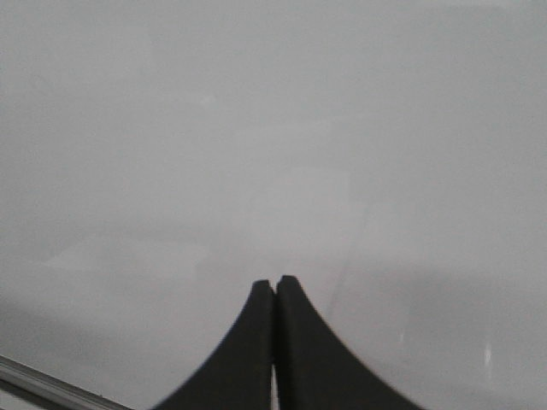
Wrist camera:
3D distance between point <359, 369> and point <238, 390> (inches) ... 0.8
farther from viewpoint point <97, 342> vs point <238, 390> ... point <97, 342>
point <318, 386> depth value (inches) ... 2.6
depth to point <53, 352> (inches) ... 13.0
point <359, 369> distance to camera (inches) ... 2.8
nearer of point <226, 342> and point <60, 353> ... point <226, 342>
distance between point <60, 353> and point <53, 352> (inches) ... 0.3
